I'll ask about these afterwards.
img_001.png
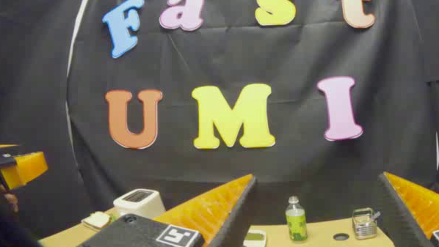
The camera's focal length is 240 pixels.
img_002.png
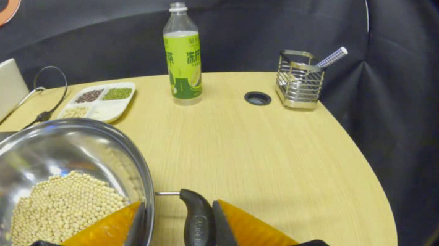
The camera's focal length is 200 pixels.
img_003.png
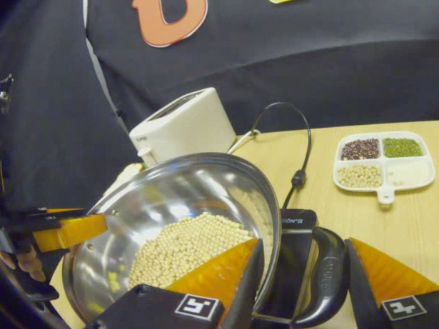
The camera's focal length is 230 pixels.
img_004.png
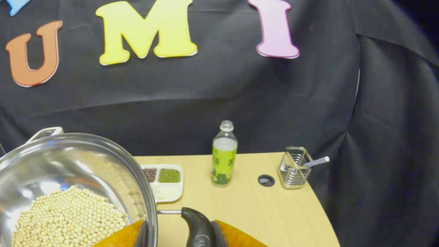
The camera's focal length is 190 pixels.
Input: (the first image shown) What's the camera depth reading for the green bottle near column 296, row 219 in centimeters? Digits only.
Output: 65.3
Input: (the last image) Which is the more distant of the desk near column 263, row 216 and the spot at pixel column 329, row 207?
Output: spot at pixel column 329, row 207
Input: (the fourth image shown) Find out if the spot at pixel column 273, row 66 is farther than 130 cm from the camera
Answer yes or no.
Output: no
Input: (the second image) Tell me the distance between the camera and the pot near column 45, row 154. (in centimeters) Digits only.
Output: 17.6
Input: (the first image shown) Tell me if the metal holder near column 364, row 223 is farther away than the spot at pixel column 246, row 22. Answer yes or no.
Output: no
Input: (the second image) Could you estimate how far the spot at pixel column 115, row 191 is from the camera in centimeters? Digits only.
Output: 18.1
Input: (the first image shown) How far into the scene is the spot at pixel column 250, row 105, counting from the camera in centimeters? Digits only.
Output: 97.2
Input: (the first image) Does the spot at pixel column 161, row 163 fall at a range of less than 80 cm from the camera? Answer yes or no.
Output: no
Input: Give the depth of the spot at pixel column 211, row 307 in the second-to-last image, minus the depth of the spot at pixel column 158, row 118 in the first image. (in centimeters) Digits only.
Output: -97.5
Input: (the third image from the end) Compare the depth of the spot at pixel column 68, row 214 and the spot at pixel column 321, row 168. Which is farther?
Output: spot at pixel column 321, row 168
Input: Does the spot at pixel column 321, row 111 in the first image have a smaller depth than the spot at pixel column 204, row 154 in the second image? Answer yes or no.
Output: no
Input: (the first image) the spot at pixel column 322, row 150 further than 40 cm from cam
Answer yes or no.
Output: yes
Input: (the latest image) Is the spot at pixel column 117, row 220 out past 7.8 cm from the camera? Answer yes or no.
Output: yes
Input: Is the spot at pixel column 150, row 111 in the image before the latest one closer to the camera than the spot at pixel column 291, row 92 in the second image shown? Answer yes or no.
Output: no
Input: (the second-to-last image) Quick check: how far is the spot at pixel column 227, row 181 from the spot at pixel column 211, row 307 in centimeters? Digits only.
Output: 14.7
